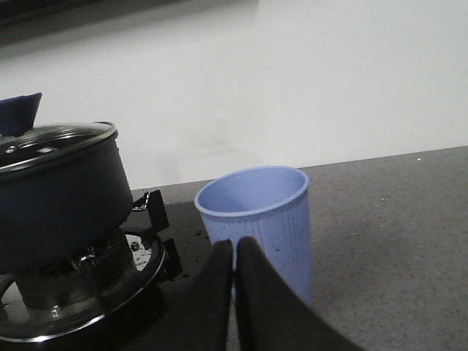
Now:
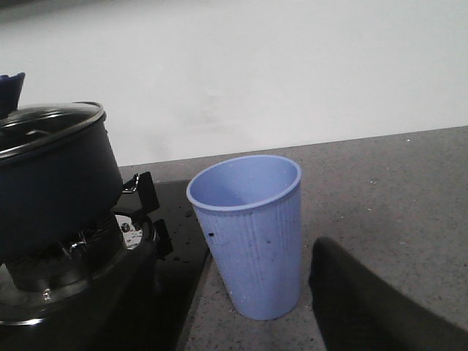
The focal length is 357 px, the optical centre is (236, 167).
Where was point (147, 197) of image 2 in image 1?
[157, 216]
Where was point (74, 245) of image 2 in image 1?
[83, 258]
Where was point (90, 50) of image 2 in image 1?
[105, 78]
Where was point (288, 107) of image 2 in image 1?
[297, 128]
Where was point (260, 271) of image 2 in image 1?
hidden
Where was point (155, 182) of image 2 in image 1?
[165, 203]
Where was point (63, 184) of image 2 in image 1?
[75, 197]
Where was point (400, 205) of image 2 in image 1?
[413, 220]
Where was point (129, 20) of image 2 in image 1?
[143, 49]
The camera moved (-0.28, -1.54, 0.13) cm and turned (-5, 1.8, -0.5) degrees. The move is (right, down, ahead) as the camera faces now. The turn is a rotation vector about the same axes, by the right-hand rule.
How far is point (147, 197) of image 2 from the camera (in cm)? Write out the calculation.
Match in image 1: (157, 216)
Lens distortion: small
Corrected for the turn = (157, 216) rotated by (5, -1.8, 0.5) degrees = (146, 184)
Shift in y = 184 − 197 = -13 px
Pixels from centre = 184 − 167 = 17 px
Depth = (focal length × move down − pixels from centre × move ahead) / shift = (357 × (-1.54) − 17 × 0.13) / (-13) = (-549.78 − 2.21) / (-13) = -551.99 / (-13) = 42.5 cm
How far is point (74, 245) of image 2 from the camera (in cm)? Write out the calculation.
Match in image 1: (83, 258)
Lens distortion: small
Corrected for the turn = (83, 258) rotated by (5, -1.8, 0.5) degrees = (72, 225)
Shift in y = 225 − 245 = -20 px
Pixels from centre = 225 − 167 = 58 px
Depth = (focal length × move down − pixels from centre × move ahead) / shift = (357 × (-1.54) − 58 × 0.13) / (-20) = (-549.78 − 7.54) / (-20) = -557.32 / (-20) = 27.9 cm
